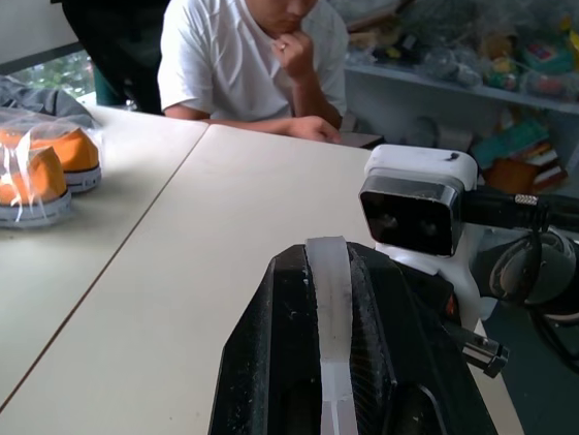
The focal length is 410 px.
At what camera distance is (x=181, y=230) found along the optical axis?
46.3 cm

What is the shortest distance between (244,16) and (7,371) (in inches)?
32.11

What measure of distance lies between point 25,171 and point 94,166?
0.09 metres

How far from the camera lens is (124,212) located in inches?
18.74

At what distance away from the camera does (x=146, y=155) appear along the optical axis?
1.966 ft

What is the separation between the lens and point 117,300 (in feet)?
1.19

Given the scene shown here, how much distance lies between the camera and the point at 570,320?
0.31 meters

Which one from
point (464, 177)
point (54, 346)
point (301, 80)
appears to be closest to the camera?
point (464, 177)

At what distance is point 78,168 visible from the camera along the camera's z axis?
1.551ft

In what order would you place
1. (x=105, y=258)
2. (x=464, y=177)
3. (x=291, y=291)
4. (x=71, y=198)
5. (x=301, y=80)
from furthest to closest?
(x=301, y=80), (x=71, y=198), (x=105, y=258), (x=464, y=177), (x=291, y=291)

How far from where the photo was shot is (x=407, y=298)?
0.07 meters

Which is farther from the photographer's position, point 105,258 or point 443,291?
point 105,258

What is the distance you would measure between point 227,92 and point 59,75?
64.1 centimetres

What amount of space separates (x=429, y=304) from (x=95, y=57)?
4.228 feet

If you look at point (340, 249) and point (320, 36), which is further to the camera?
point (320, 36)

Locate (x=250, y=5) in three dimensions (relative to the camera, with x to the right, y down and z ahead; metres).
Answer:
(-0.083, -0.446, 0.863)

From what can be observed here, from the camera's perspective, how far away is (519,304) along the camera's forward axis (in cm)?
28.0

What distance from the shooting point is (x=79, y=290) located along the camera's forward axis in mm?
366

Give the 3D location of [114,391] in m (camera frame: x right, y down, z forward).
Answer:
(-0.129, 0.128, 0.292)

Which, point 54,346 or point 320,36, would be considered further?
point 320,36

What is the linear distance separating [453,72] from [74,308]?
4.848 ft

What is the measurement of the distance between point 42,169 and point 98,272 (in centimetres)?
12.8

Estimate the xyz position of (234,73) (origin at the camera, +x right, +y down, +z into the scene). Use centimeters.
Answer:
(-12.4, -32.3, 92.3)
